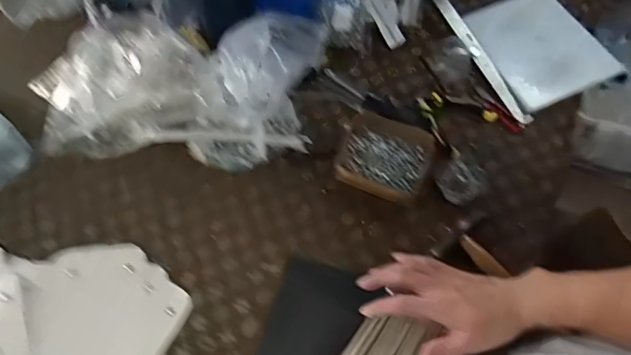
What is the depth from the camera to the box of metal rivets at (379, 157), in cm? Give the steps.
Edges: (341, 142), (428, 173)
True size across the view ≈ 15.2 cm
Size in the image = √((428 - 341)² + (173 - 142)²) = 92 px
Focal length ≈ 440 px
Distance from the camera = focal length · true size / size in the image = 440 · 15.2 / 92 = 72.7 cm
